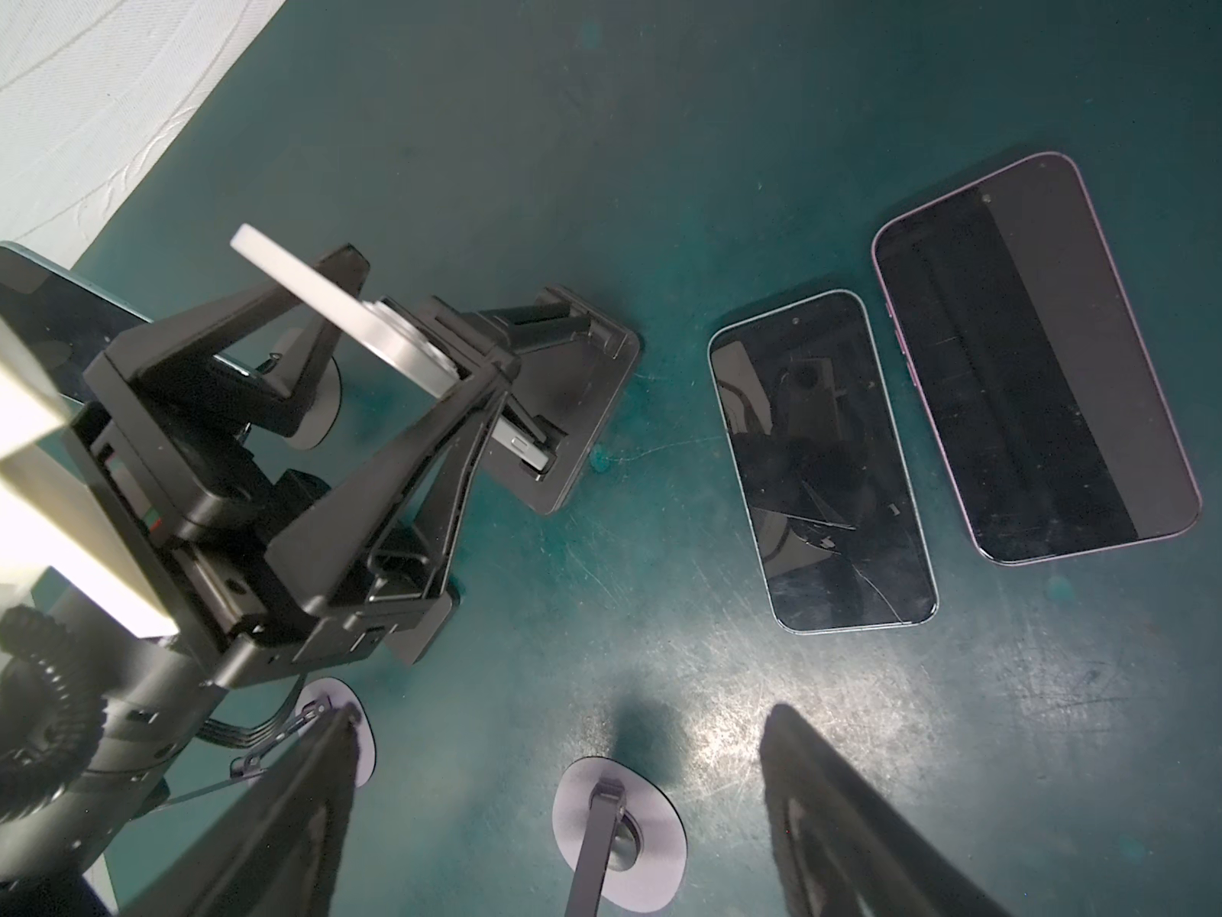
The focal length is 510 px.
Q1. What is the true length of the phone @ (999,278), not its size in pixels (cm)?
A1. 14.8 centimetres

